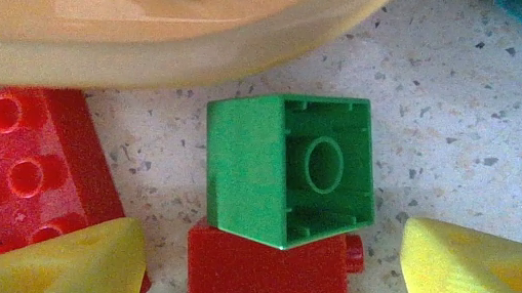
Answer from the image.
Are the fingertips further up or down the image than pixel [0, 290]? The fingertips are further up in the image.
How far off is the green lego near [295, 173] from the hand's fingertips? 1.7 cm in a straight line.
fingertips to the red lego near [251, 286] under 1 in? yes
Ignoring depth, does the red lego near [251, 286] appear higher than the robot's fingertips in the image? No.
